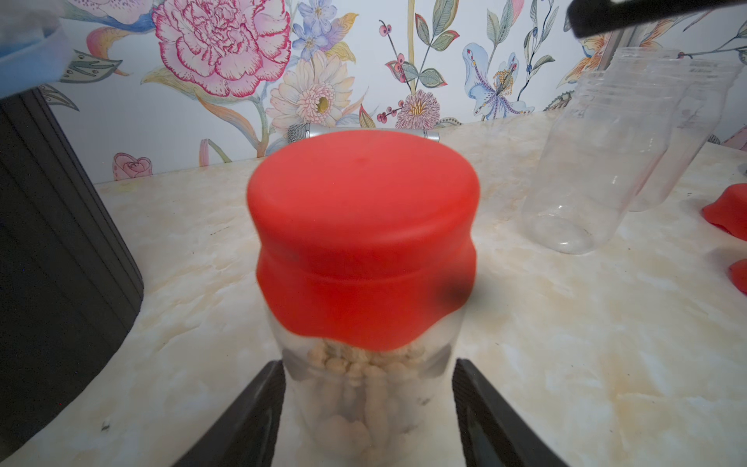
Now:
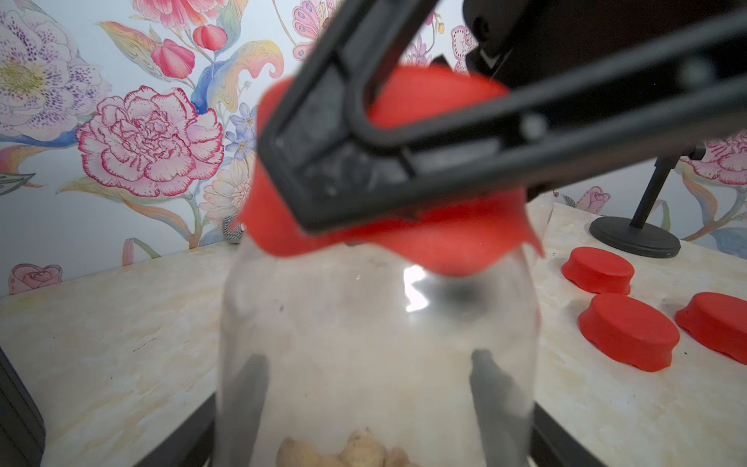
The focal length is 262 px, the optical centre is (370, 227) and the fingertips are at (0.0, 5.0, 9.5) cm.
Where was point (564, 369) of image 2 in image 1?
[705, 320]
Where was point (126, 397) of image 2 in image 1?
[205, 269]
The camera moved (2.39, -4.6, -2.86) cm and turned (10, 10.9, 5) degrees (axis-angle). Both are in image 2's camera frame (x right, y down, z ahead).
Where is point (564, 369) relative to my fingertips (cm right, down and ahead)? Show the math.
Match in image 1: (705, 320)
Lens distortion: small
Corrected for the turn = (705, 320) rotated by (-10, -10.9, -5) degrees = (620, 326)
Shift in x = 620 - 564 = 56 px
Pixels from centre = 620 - 370 = 250 px
Depth = (focal length * move right - pixels from centre * move ahead) / shift = (262 * 2.39 - 250 * (-2.86)) / 56 = (626.18 - (-715)) / 56 = 1341.18 / 56 = 23.9 cm
Right of the camera: about 17.8 cm
Down from the camera: about 12.2 cm
Offset = (right, down, depth) - fingertips = (17.8, 12.2, 23.9) - (0.0, 5.0, 9.5) = (17.8, 7.2, 14.4) cm
Between the fingers? no
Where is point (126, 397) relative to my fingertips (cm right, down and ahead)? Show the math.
Match in image 1: (205, 269)
Lens distortion: small, but non-square pixels can throw off triangulation
Depth: about 21.4 cm
Right of the camera: about -20.0 cm
Down from the camera: about 13.1 cm
Offset = (right, down, depth) - fingertips = (-20.0, 13.1, 21.4) - (0.0, 5.0, 9.5) = (-20.0, 8.1, 11.9) cm
Between the fingers? no
